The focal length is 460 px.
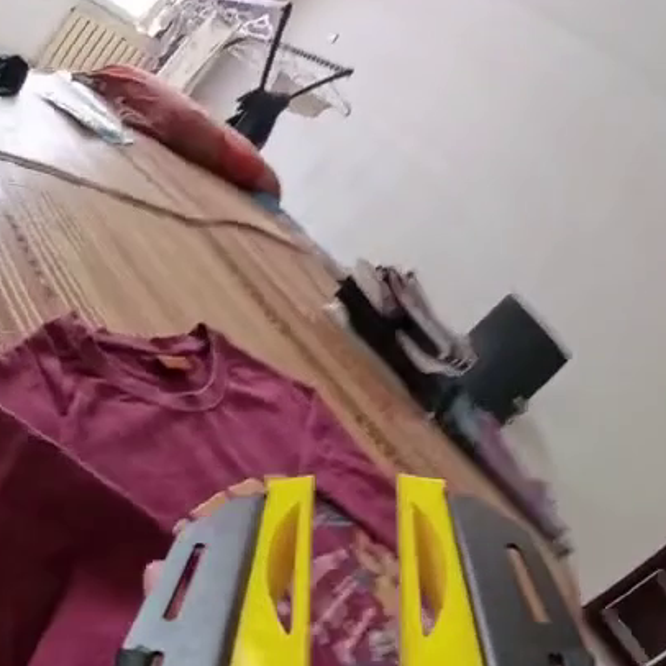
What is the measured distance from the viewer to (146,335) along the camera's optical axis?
2.100 feet

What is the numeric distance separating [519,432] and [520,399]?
1.693ft

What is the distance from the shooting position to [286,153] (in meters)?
4.541

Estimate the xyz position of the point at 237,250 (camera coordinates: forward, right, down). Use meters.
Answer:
(1.269, -0.257, -0.232)

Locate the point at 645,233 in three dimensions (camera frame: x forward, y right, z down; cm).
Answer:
(342.7, 256.0, -100.1)

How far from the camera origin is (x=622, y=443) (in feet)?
11.257

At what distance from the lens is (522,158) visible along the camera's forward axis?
381.6 centimetres

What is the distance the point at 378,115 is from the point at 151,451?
14.503ft

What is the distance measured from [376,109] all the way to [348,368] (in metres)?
3.839

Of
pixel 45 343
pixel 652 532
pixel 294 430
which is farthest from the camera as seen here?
pixel 652 532

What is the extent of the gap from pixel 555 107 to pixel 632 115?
0.672 metres

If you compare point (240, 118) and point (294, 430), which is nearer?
point (294, 430)

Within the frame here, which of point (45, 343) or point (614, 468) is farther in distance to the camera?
point (614, 468)

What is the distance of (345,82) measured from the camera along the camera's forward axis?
14.268ft

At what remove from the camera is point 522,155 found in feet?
12.509

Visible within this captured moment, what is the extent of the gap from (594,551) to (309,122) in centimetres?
484.5

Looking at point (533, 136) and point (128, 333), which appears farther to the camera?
point (533, 136)

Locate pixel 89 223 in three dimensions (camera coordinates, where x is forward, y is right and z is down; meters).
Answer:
(0.786, -0.432, -0.219)

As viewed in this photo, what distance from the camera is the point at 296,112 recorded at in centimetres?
405.2

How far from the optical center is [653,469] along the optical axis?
3324 millimetres

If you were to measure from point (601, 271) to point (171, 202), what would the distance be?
3.548 m

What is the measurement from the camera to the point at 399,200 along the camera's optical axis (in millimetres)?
4186

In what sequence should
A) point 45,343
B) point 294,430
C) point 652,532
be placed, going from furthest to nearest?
1. point 652,532
2. point 294,430
3. point 45,343
